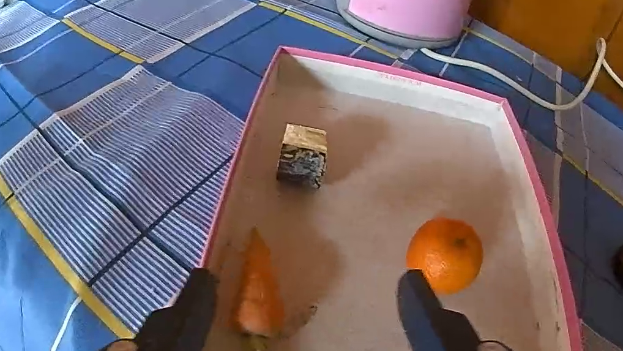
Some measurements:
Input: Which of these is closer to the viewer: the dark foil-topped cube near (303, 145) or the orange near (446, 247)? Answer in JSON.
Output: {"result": "orange"}
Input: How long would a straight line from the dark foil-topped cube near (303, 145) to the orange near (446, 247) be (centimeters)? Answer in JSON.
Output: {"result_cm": 9.0}
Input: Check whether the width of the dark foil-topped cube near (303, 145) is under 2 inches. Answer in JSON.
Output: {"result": true}
